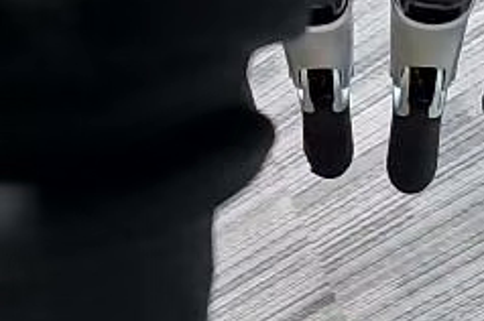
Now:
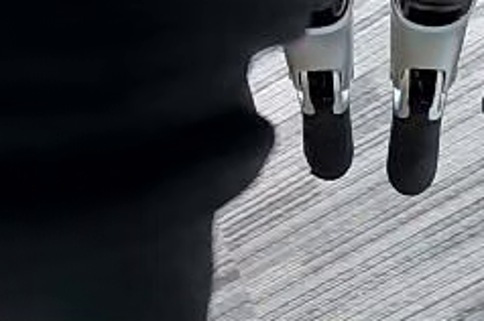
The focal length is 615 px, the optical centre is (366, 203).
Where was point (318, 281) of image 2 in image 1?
[413, 303]
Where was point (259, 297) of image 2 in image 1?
[355, 320]
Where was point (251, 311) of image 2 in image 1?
out of view
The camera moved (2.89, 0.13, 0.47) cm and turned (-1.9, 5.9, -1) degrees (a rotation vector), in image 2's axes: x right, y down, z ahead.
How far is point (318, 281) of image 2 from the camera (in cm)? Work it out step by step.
Match in image 1: (413, 303)
Lens distortion: small
Corrected for the turn = (413, 303) rotated by (1.9, -5.9, 1) degrees = (348, 282)
Parallax in x = 348 - 318 = 30 px
Pixels from centre = 348 - 366 = -18 px
Depth = (focal length * move right - pixels from centre * move ahead) / parallax = (615 * 2.89 - (-18) * 0.47) / 30 = (1777.35 - (-8.46)) / 30 = 1785.81 / 30 = 59.5 cm
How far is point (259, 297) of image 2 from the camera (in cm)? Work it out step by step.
Match in image 1: (355, 320)
Lens distortion: small
Corrected for the turn = (355, 320) rotated by (1.9, -5.9, 1) degrees = (290, 299)
Parallax in x = 290 - 259 = 31 px
Pixels from centre = 290 - 366 = -76 px
Depth = (focal length * move right - pixels from centre * move ahead) / parallax = (615 * 2.89 - (-76) * 0.47) / 31 = (1777.35 - (-35.72)) / 31 = 1813.07 / 31 = 58.5 cm
